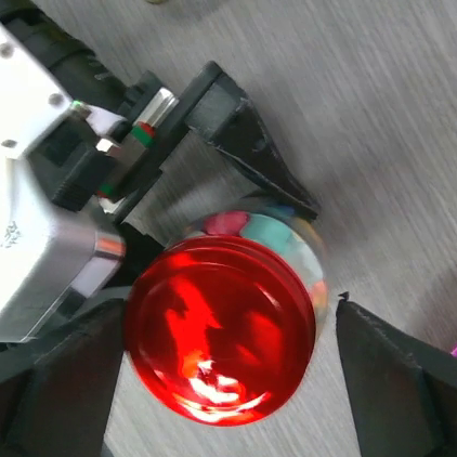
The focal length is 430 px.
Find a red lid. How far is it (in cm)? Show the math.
Pixel: (220, 324)
Edges: (154, 262), (288, 397)
Span in the image = sqrt((288 - 154)**2 + (397 - 262)**2) = 190 px
True span ~ 6.0 cm
Distance = focal length * true span / span in the image = 430 * 6.0 / 190 = 13.6 cm
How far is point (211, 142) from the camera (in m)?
0.147
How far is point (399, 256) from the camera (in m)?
0.247
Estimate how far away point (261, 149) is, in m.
0.182
